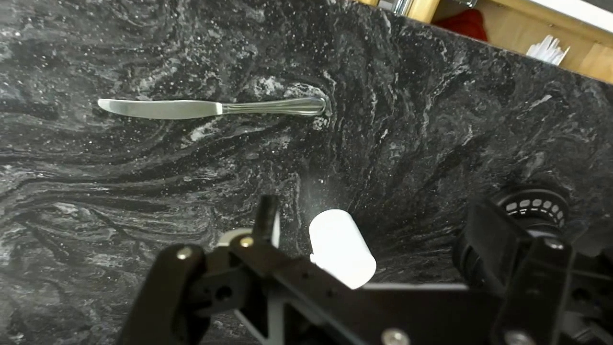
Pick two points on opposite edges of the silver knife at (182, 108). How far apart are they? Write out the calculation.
True span ≈ 23.3 cm
Edge pixels: (102, 109), (329, 107)
Apparent span = √((329 − 102)² + (109 − 107)²) = 227 px
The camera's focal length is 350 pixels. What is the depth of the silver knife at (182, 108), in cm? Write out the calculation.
Distance = focal length × true span / apparent span = 350 × 23.3 / 227 = 35.9 cm
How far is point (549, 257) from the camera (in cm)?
10.9
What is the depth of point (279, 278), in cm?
9.0
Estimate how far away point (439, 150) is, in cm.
46.3
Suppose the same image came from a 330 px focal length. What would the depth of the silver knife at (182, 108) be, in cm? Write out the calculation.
Distance = focal length × true span / apparent span = 330 × 23.3 / 227 = 33.9 cm
